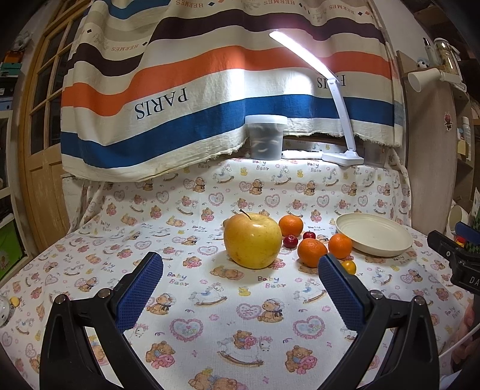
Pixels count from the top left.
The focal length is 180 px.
In this picture, how far from the camera is the big yellow apple @ (252,237)? [m] Number only.
0.245
Width across the big yellow apple @ (252,237), please. [m] Number only.
0.083
